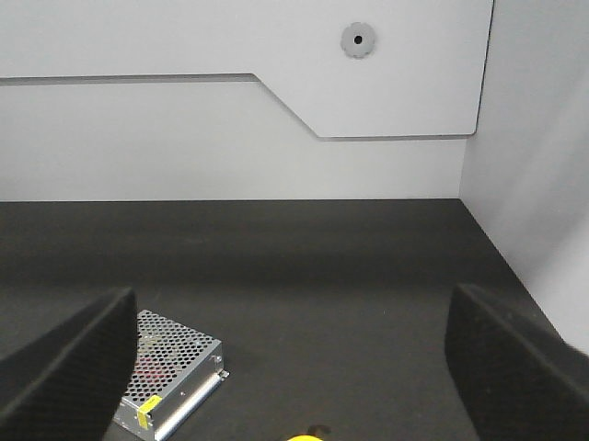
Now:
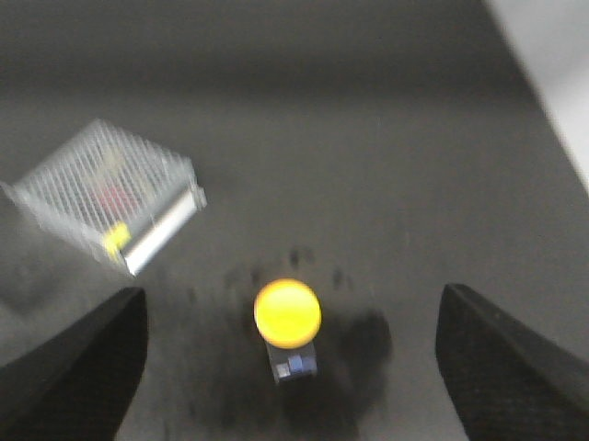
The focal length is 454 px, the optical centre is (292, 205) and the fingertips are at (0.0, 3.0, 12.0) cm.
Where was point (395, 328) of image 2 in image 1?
out of view
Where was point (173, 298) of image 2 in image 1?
out of view
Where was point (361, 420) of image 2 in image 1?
out of view
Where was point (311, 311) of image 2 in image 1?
out of view
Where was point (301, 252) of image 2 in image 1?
[318, 427]
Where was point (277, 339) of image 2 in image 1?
out of view
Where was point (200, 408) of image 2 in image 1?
out of view
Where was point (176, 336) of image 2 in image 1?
out of view
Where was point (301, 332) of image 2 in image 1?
out of view
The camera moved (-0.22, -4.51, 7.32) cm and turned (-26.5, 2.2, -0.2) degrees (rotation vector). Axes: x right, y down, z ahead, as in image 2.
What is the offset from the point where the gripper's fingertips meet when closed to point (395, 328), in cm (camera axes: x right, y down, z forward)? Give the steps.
Match in image 1: out of view, so can't triangulate
Depth: about 34.6 cm
Right of the camera = (x - centre x) * depth / focal length = (395 - 292) * 34.6 / 454 = 7.8 cm
Down from the camera = (y - centre y) * depth / focal length = (328 - 205) * 34.6 / 454 = 9.4 cm
Offset = (right, down, depth) - fingertips = (7.8, 9.4, 34.6) - (0.0, 3.0, 12.0) = (7.8, 6.4, 22.6) cm
Between the fingers? no
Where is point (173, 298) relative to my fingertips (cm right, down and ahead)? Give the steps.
Match in image 1: out of view, so can't triangulate
Depth: about 36.3 cm
Right of the camera = (x - centre x) * depth / focal length = (173 - 292) * 36.3 / 454 = -9.5 cm
Down from the camera = (y - centre y) * depth / focal length = (298 - 205) * 36.3 / 454 = 7.4 cm
Offset = (right, down, depth) - fingertips = (-9.5, 7.4, 36.3) - (0.0, 3.0, 12.0) = (-9.5, 4.4, 24.3) cm
Between the fingers? no
